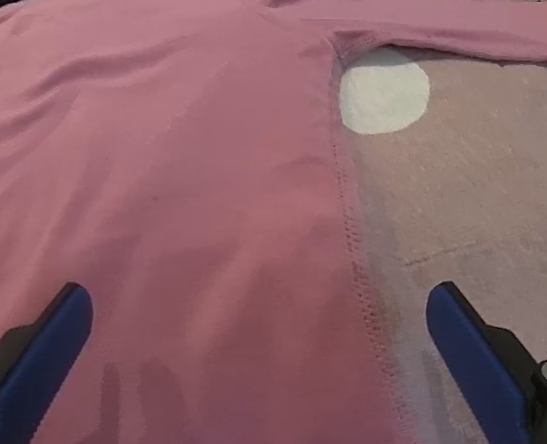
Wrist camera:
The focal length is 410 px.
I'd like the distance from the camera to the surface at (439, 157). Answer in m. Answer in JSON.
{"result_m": 0.167}
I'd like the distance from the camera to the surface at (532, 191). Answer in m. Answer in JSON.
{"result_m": 0.156}
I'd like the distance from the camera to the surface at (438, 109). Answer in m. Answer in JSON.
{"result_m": 0.182}
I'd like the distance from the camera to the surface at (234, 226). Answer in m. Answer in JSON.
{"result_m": 0.144}
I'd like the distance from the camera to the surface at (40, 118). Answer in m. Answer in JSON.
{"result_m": 0.184}
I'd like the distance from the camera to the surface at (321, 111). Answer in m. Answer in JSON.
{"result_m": 0.170}
